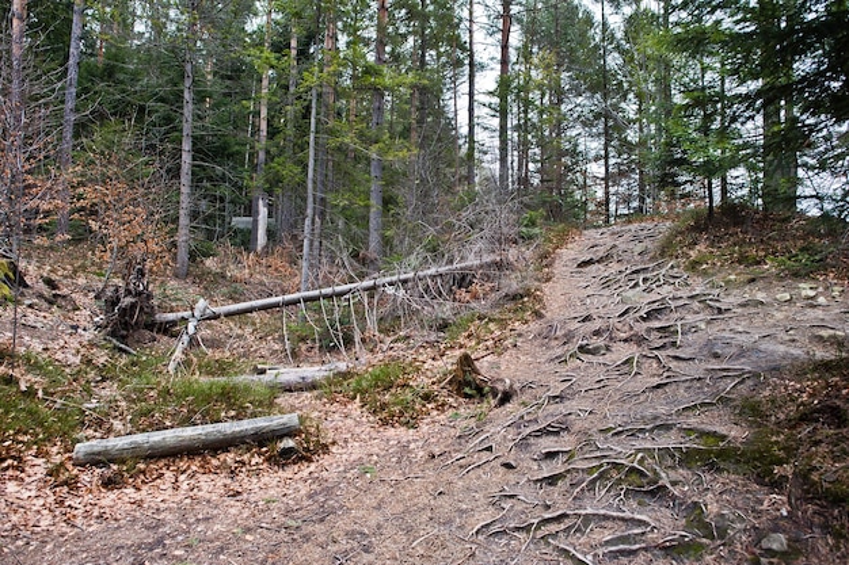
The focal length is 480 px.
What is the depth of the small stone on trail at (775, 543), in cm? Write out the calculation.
Edges: (760, 543), (787, 543)
Actual size ≈ 16.8 cm
Apparent size = 787 − 760 = 27 px
Distance = focal length × actual size ÷ apparent size = 480 × 16.8 ÷ 27 = 298.7 cm
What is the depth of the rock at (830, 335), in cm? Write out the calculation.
Edges: (812, 336), (848, 336)
Actual size ≈ 38.1 cm
Apparent size = 848 − 812 = 36 px
Distance = focal length × actual size ÷ apparent size = 480 × 38.1 ÷ 36 = 508.0 cm
